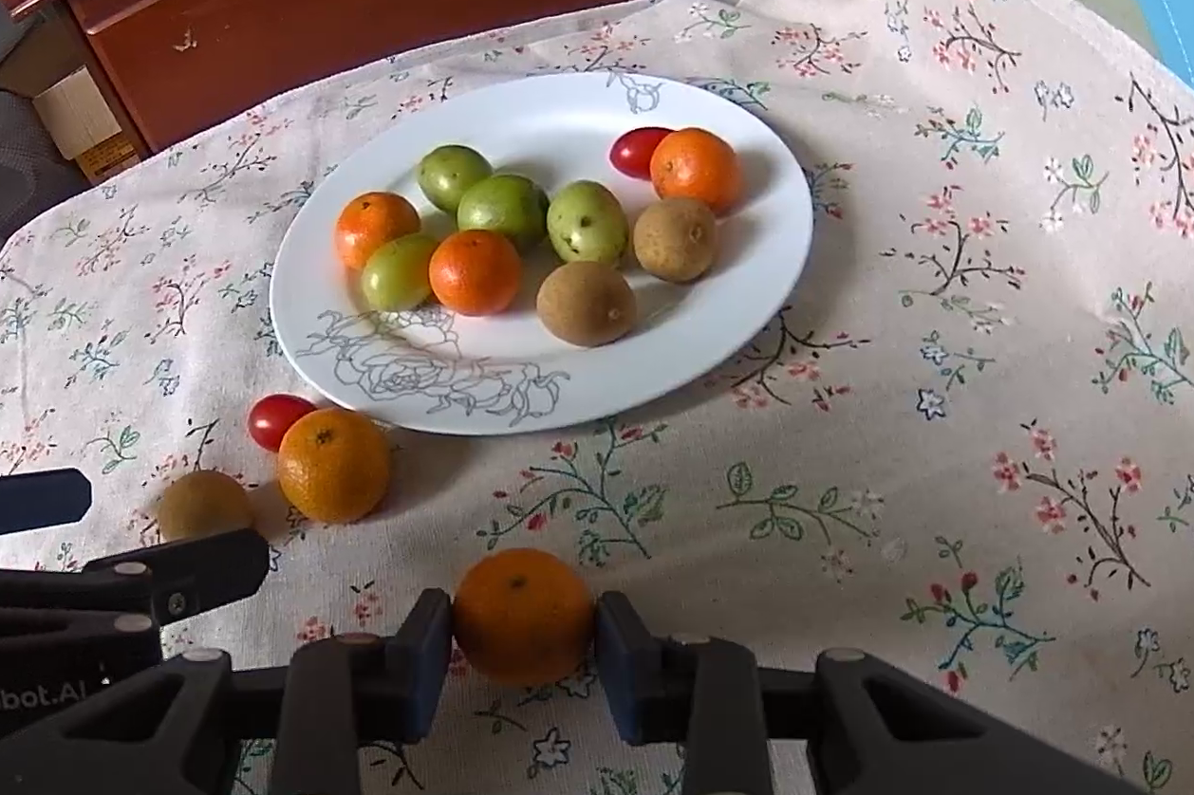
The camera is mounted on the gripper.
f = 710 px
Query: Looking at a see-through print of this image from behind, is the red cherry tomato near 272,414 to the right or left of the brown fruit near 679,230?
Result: right
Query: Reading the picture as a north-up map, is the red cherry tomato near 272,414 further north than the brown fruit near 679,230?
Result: no
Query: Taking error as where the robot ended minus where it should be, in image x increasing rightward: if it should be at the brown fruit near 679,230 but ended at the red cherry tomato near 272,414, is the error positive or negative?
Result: negative
